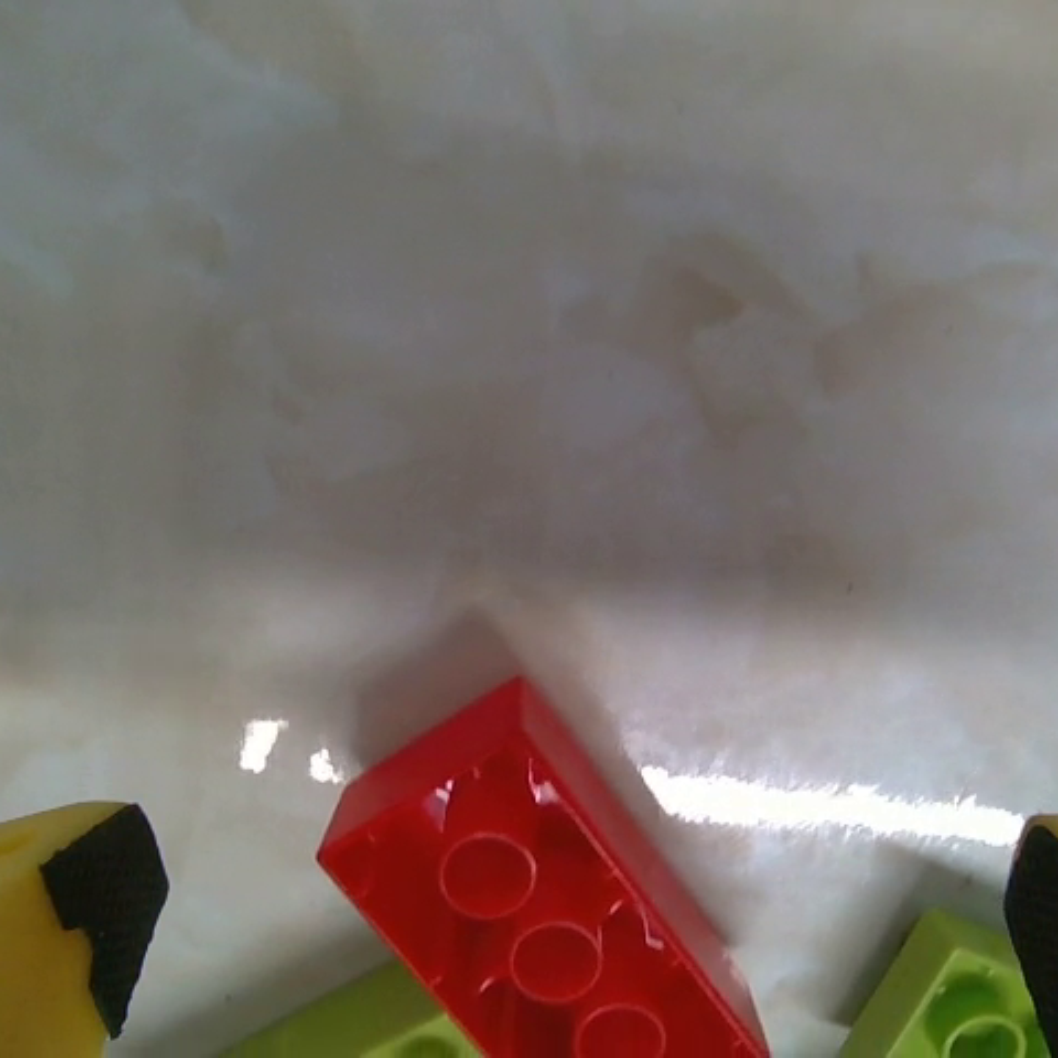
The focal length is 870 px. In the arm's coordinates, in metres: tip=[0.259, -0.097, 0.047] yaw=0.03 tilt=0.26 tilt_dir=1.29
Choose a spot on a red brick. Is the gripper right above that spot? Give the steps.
Red brick: pixel (534, 904)
Where the gripper would land: (568, 764)
Error right in the image ≈ -0.006 m
Error up in the image ≈ -0.020 m
Image right, in the arm's axes = (cos(yaw), sin(yaw)) = (cos(0.03), sin(0.03)) = (1.000, 0.030)
Image up, in the arm's axes = (-sin(yaw), cos(yaw)) = (-0.030, 1.000)
Move = error right · image right + error up · image up = -0.006 · (1.000, 0.030) + (-0.020) · (-0.030, 1.000) = (-0.005, -0.020) m
Target = tip + move = (0.259, -0.097) + (-0.005, -0.020) = (0.254, -0.117) m
Length of the move = √((-0.005)² + (-0.020)²) = 0.021 m
Lined up (within 0.02 m)? 0.021 ≥ 0.02, so no
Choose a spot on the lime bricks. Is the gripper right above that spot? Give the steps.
Lime bricks: pixel (964, 1003)
Where the gripper would land: (568, 764)
Error right in the image ≈ 0.061 m
Error up in the image ≈ -0.044 m
Image right, in the arm's axes = (cos(yaw), sin(yaw)) = (cos(0.03), sin(0.03)) = (1.000, 0.030)
Image up, in the arm's axes = (-sin(yaw), cos(yaw)) = (-0.030, 1.000)
Move = error right · image right + error up · image up = 0.061 · (1.000, 0.030) + (-0.044) · (-0.030, 1.000) = (0.062, -0.042) m
Target = tip + move = (0.259, -0.097) + (0.062, -0.042) = (0.321, -0.139) m
Length of the move = √(0.062² + (-0.042)²) = 0.075 m
Lined up (within 0.02 m)? 0.075 ≥ 0.02, so no
